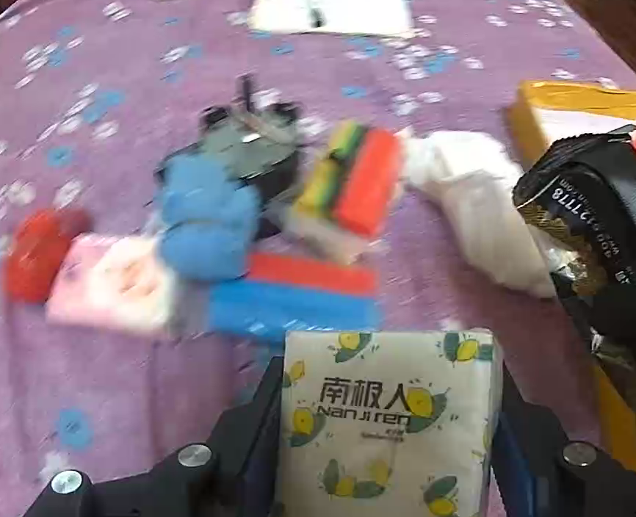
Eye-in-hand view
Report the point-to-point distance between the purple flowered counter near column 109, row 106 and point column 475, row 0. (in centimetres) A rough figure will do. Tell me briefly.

Around 48cm, point to point.

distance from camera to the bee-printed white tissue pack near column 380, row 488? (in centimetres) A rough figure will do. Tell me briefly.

It's 9cm away.

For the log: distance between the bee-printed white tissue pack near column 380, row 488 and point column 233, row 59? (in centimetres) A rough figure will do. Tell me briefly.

Around 40cm.

